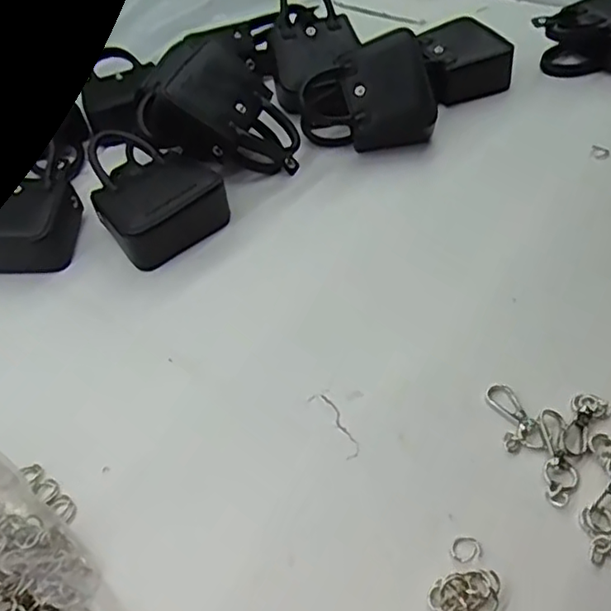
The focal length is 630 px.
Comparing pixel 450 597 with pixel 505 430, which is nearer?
pixel 450 597

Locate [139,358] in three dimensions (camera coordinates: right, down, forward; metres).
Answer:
(-0.095, 0.031, 0.363)

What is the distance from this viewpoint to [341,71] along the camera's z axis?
0.466 m

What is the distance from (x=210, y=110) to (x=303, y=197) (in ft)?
0.297

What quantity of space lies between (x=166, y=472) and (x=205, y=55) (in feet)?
0.962

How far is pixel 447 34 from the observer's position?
0.524 metres

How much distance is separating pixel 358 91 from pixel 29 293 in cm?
26.9

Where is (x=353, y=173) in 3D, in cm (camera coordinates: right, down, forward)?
(3.7, -10.1, 48.5)

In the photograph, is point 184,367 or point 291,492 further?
point 184,367

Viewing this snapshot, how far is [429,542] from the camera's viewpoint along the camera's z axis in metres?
0.275

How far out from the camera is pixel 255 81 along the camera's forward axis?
46.2cm

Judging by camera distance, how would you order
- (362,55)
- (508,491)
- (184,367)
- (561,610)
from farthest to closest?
(362,55), (184,367), (508,491), (561,610)

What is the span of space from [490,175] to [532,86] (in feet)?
0.312

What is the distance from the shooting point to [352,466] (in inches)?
11.91

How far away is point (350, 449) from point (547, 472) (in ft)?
0.299

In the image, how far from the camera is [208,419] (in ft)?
1.074

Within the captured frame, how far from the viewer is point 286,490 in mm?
294

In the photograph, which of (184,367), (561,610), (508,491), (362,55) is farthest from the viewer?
(362,55)

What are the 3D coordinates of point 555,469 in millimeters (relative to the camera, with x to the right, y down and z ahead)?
(114, 75, 289)

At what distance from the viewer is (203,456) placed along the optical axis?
0.312m

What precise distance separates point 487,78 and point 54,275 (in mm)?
359

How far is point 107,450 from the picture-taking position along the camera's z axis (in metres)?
0.322

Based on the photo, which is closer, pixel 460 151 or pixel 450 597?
pixel 450 597
